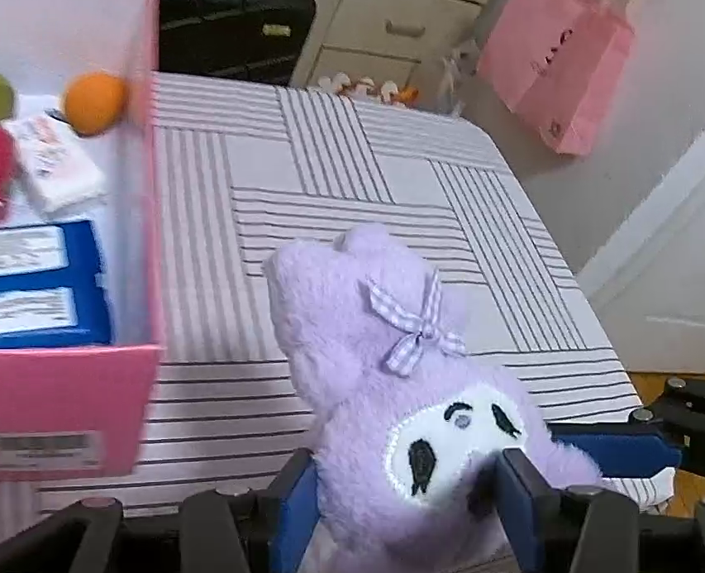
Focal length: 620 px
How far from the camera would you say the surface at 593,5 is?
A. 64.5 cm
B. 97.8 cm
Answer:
B
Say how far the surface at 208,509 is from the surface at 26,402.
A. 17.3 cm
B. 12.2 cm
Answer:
B
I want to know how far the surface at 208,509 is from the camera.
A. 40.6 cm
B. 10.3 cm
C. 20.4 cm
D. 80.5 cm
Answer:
B
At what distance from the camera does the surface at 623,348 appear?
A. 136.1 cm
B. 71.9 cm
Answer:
A
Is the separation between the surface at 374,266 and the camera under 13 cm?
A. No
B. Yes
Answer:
A
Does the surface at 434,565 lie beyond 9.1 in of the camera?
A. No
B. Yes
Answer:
A
